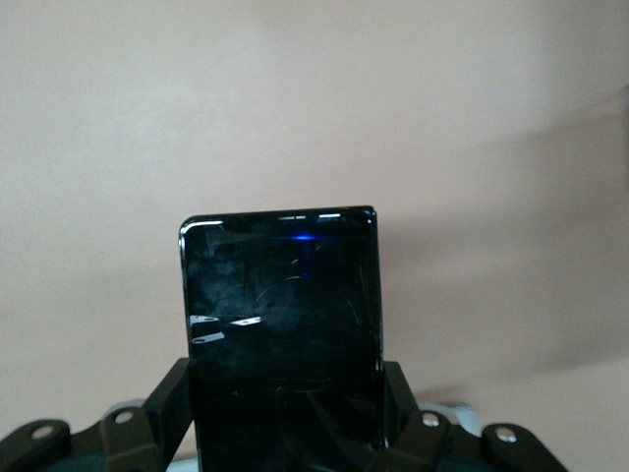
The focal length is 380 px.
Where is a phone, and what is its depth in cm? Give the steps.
Pixel: (282, 284)
Edges: (189, 348), (380, 337)
Apparent span = sqrt((380 - 189)^2 + (348 - 337)^2) = 191 px
True span: about 7.4 cm
Distance from the camera = focal length * true span / apparent span = 380 * 7.4 / 191 = 14.7 cm
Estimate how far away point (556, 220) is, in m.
0.32
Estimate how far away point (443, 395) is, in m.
0.34
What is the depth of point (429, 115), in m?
0.30
